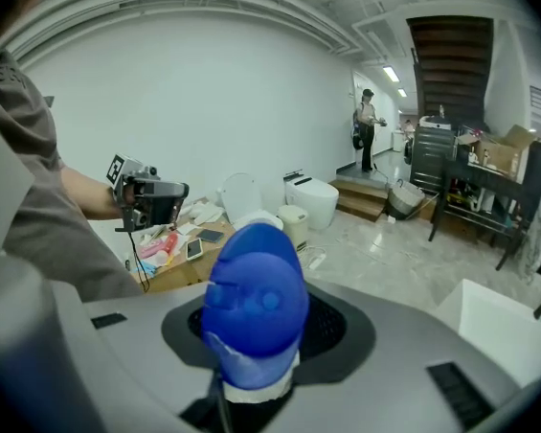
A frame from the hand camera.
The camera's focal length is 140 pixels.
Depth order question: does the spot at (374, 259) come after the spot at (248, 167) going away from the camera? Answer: No.
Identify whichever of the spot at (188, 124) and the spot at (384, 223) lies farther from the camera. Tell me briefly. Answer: The spot at (384, 223) is deeper.
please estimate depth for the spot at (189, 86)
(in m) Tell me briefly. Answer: 0.84 m from the camera.
